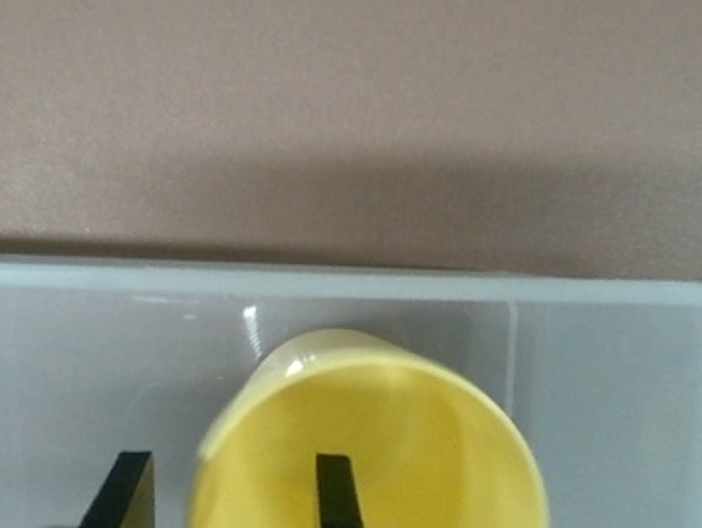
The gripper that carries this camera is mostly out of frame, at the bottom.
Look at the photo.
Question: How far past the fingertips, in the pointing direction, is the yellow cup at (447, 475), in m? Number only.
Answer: 0.044

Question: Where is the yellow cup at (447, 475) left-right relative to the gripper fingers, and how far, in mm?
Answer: right 56

